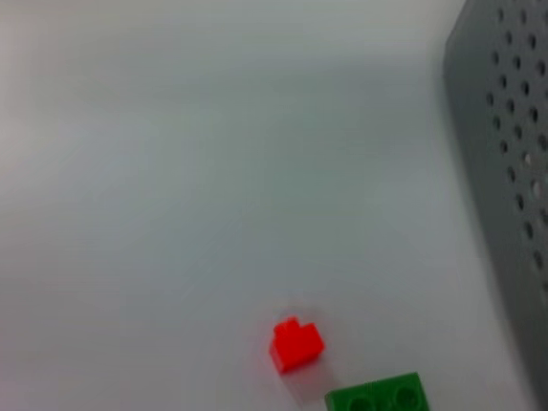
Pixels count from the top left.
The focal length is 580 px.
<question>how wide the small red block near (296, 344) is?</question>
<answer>0.018 meters</answer>
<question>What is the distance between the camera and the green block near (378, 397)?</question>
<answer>0.193 meters</answer>
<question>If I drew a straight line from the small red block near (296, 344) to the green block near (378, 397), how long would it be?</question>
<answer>0.031 meters</answer>
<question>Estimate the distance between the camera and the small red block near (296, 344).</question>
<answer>0.195 meters</answer>
